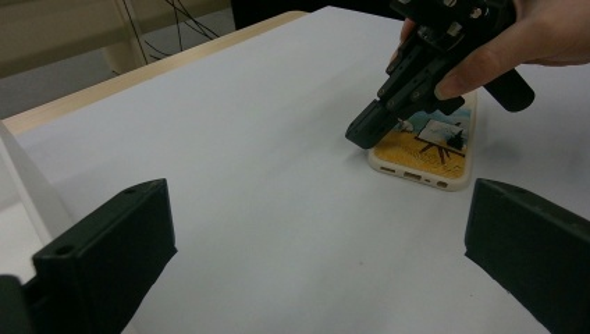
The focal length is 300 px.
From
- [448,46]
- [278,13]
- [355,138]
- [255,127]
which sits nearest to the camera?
[448,46]

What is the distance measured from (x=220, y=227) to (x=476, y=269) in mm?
178

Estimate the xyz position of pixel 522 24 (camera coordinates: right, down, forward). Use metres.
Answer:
(0.137, -0.086, 0.180)

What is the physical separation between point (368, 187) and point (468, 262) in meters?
0.089

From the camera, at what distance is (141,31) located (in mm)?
1513

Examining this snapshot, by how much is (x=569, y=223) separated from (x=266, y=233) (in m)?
0.179

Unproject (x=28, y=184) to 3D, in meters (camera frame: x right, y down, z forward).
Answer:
(-0.117, 0.007, 0.132)

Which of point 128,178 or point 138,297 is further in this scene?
point 128,178

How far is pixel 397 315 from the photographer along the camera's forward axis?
0.577 ft

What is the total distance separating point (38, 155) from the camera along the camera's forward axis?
0.293 meters

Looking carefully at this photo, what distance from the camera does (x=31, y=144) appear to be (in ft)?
1.009

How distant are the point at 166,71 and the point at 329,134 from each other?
0.306 metres

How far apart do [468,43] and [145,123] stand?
0.310 meters

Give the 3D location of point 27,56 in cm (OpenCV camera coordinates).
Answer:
(-112.1, -46.7, 126.0)

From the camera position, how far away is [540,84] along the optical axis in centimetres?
36.8

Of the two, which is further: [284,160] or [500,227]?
[284,160]

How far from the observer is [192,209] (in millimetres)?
238

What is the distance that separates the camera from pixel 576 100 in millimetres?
339

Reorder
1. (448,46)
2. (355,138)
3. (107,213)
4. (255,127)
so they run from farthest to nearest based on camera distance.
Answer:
(255,127)
(355,138)
(448,46)
(107,213)

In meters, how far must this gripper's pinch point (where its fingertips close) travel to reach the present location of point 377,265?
0.113

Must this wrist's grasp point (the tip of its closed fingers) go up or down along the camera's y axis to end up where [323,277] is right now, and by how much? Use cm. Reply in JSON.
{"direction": "down", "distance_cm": 6.3}

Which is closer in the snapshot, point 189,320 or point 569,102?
point 189,320

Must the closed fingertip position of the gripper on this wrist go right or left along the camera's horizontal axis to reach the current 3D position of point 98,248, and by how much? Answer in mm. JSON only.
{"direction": "left", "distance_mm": 49}

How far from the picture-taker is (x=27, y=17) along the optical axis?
1202 millimetres

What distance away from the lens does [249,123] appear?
32.4 centimetres

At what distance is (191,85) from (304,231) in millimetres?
268

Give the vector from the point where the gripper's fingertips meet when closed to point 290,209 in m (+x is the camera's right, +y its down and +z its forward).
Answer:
(-0.013, 0.025, 0.123)
